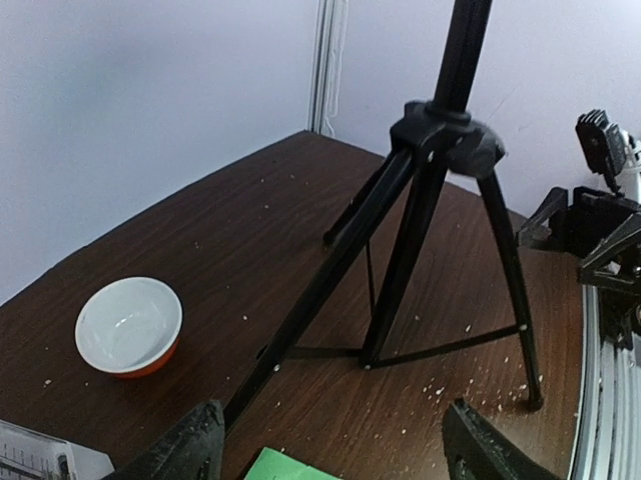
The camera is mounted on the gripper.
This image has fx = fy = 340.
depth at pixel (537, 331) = 39.5 centimetres
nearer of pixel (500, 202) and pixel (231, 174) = pixel (500, 202)
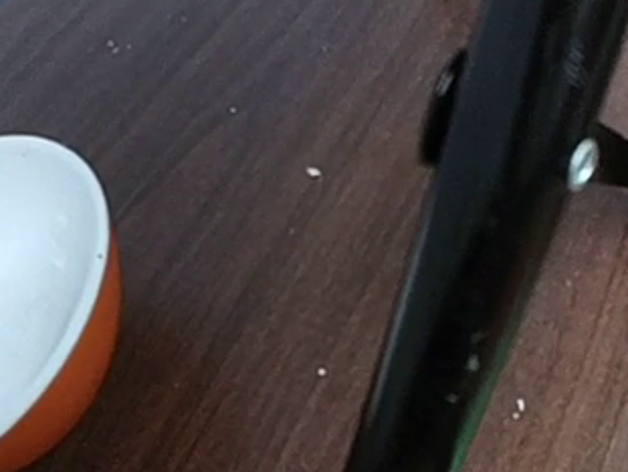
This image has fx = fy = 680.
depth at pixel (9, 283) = 22.2 centimetres
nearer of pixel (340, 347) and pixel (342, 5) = pixel (340, 347)
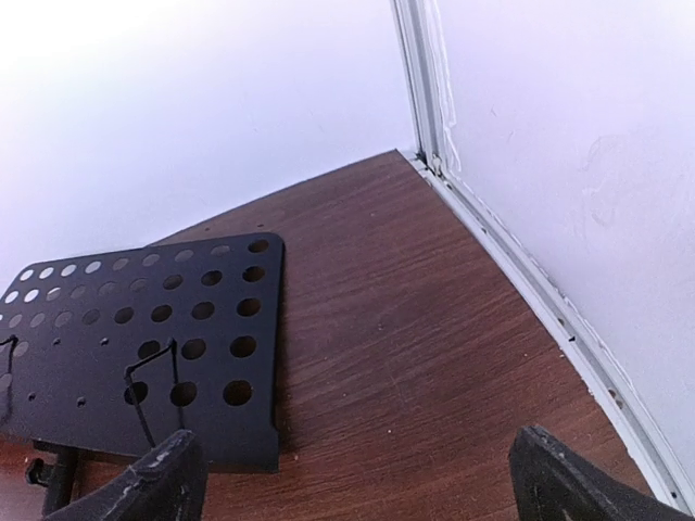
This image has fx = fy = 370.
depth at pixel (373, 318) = 29.1 centimetres
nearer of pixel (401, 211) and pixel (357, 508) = pixel (357, 508)
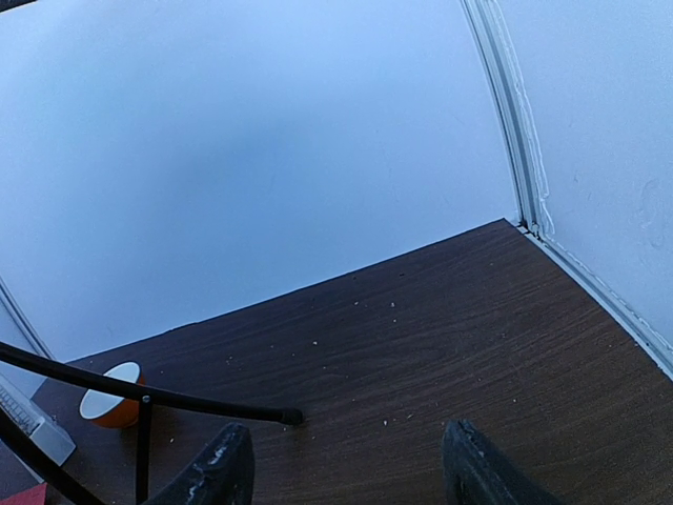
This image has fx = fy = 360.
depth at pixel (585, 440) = 19.7 centimetres
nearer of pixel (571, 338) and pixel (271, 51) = pixel (571, 338)
